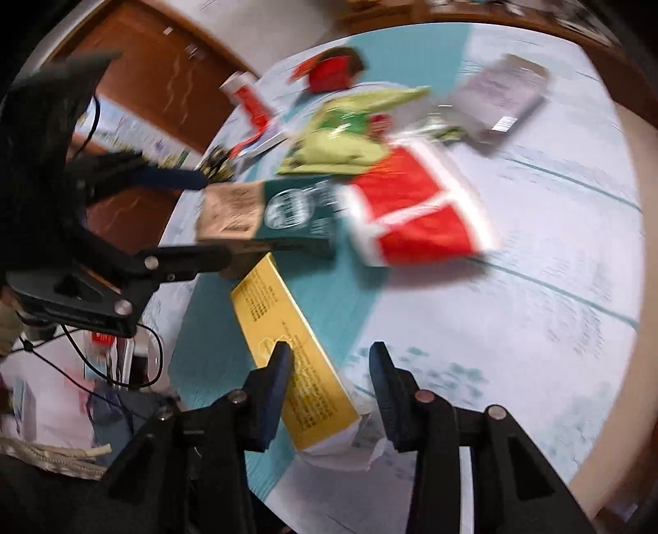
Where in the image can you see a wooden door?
(164, 82)

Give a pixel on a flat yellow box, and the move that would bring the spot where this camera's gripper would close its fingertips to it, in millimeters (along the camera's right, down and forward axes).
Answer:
(312, 380), offset (-9, 9, -19)

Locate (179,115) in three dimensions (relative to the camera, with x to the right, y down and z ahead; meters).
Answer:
(-1.206, -1.350, 1.415)

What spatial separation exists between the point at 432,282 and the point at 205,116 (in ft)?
7.539

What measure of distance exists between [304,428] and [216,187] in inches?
6.95

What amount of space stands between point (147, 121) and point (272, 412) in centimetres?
203.6

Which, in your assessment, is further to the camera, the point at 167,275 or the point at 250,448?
the point at 167,275

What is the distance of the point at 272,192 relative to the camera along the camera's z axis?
169 millimetres

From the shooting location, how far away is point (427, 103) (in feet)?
0.485

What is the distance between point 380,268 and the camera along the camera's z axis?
0.547 ft

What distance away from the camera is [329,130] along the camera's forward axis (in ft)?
0.656

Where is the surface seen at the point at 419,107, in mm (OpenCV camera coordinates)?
(69, -136, 151)

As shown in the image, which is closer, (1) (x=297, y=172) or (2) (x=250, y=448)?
(2) (x=250, y=448)

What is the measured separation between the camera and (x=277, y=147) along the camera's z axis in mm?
276

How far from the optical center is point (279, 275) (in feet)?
0.483

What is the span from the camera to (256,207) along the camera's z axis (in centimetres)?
17.1

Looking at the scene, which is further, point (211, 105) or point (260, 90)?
point (211, 105)

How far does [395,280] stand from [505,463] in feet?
0.419

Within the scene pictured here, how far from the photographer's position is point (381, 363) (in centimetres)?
9.7
